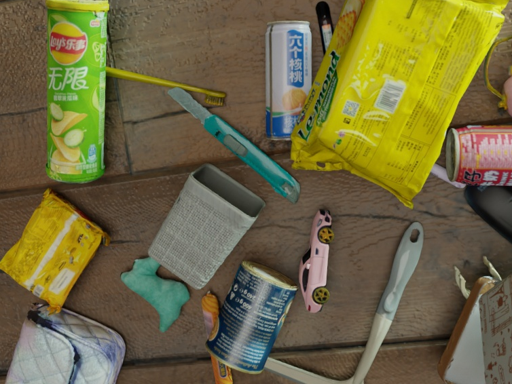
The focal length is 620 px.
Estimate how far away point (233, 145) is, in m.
0.748
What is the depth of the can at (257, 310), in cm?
73.8
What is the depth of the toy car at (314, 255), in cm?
73.4
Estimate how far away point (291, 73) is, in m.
0.694
